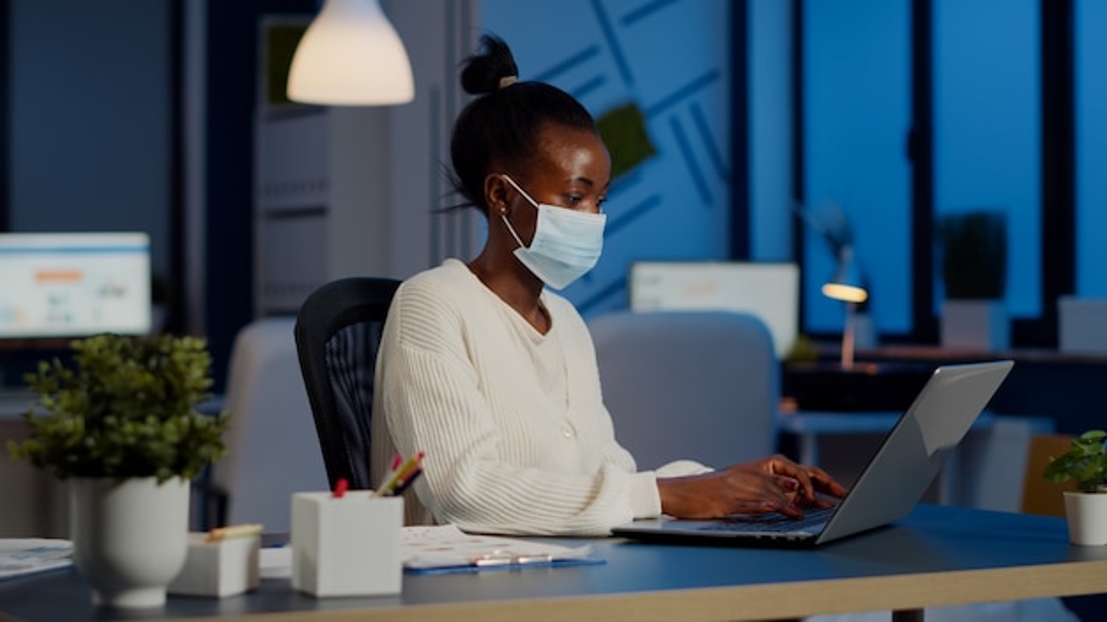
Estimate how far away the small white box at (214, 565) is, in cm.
224.0
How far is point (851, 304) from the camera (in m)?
7.688
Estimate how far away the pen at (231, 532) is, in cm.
228.5
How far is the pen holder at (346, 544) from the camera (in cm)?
225.0
